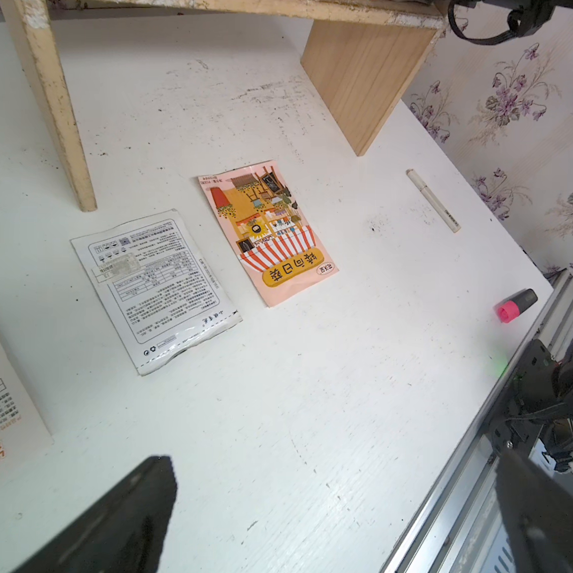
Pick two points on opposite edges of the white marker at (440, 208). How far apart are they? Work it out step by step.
Real size ≈ 13.3 cm
Endpoints: (408, 169), (458, 231)
Size in the image = √((458 - 408)² + (231 - 169)²) = 80 px
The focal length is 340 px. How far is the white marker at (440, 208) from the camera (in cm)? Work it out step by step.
Distance = focal length × real size / size in the image = 340 × 13.3 / 80 = 56.5 cm
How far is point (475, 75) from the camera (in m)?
0.664
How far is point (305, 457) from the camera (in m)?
0.342
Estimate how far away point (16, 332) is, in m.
0.286
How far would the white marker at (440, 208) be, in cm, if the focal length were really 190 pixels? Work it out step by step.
Distance = focal length × real size / size in the image = 190 × 13.3 / 80 = 31.6 cm
